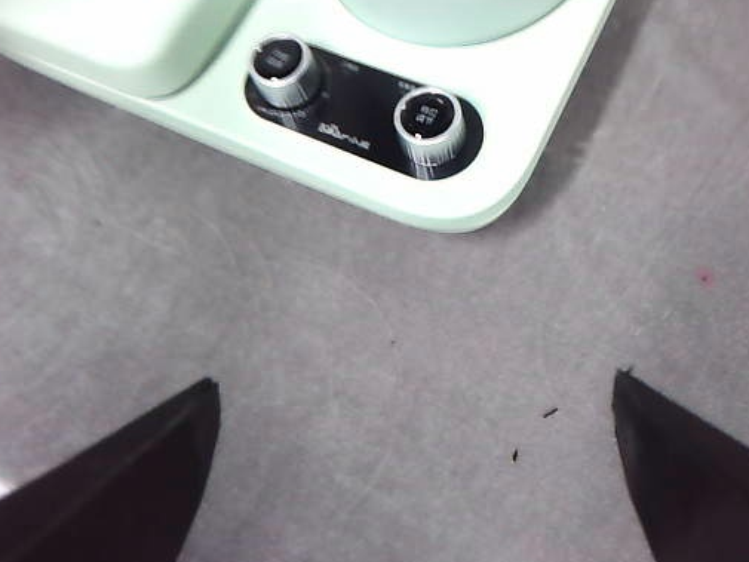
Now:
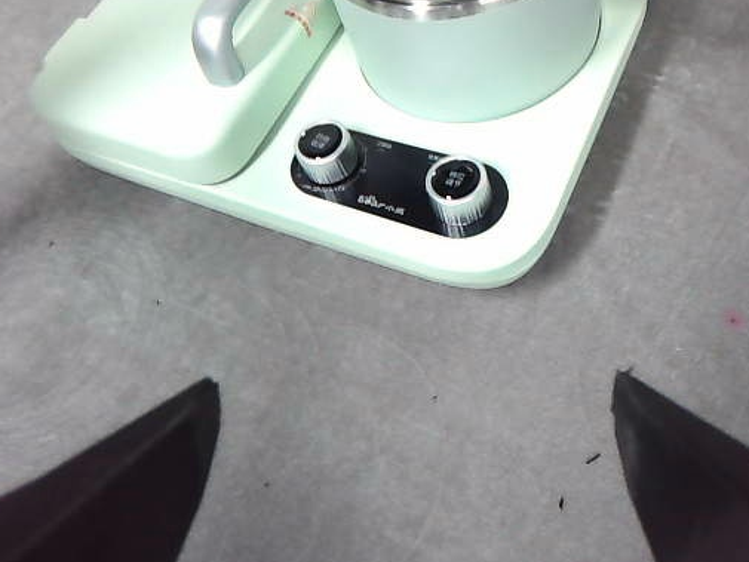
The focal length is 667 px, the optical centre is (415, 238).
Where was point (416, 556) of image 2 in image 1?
[365, 502]
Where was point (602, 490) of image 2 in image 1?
[557, 444]
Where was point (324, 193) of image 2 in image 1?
[281, 118]
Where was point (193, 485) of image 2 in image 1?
on the gripper
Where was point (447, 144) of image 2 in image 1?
[418, 70]
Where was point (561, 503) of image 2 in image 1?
[514, 456]
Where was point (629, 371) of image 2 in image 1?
[594, 325]
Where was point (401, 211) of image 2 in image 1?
[366, 145]
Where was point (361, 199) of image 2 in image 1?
[322, 128]
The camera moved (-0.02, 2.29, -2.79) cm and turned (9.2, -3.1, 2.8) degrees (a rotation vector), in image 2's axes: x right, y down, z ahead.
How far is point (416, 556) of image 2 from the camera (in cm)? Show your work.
Match in image 1: (365, 502)
Lens distortion: small
Corrected for the turn = (365, 502) rotated by (-9.2, 3.1, -2.8) degrees = (415, 636)
Shift in y = 636 − 556 = 80 px
Pixels from centre = 636 − 238 = 398 px
Depth = (focal length × move down − pixels from centre × move ahead) ÷ shift = (667 × 2.29 − 398 × (-2.79)) ÷ 80 = (1527.43 − (-1110.42)) ÷ 80 = 2637.85 ÷ 80 = 33.0 cm
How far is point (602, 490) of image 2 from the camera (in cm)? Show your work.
Match in image 1: (557, 444)
Lens distortion: small
Corrected for the turn = (557, 444) rotated by (-9.2, 3.1, -2.8) degrees = (620, 564)
Shift in y = 564 − 490 = 74 px
Pixels from centre = 564 − 238 = 326 px
Depth = (focal length × move down − pixels from centre × move ahead) ÷ shift = (667 × 2.29 − 326 × (-2.79)) ÷ 74 = (1527.43 − (-909.54)) ÷ 74 = 2436.97 ÷ 74 = 32.9 cm
